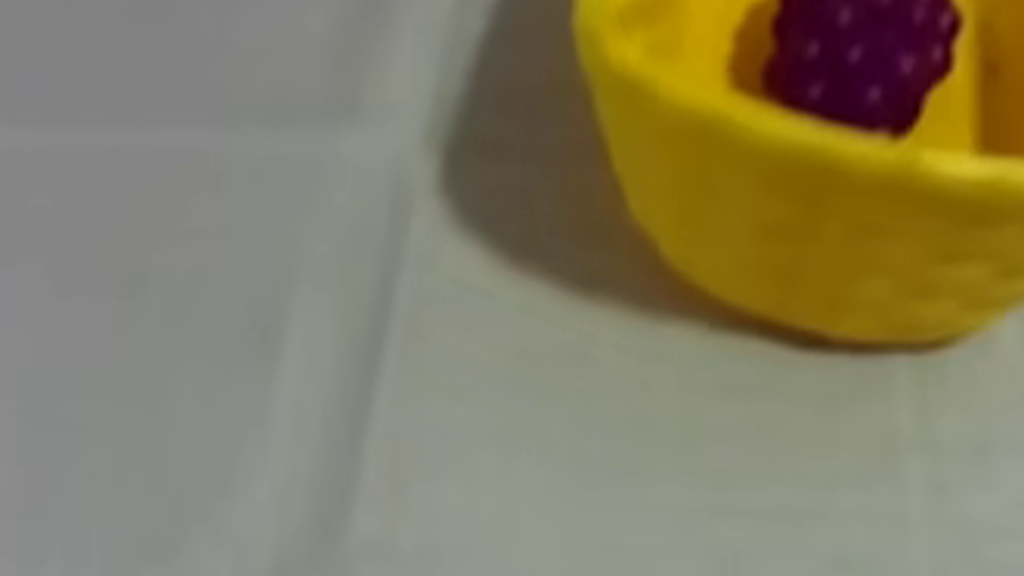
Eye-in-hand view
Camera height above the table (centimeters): 33.5
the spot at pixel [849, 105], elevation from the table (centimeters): 3.7
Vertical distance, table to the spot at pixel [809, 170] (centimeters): 10.1
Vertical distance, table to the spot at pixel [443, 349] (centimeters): 0.0
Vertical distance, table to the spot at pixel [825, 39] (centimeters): 4.6
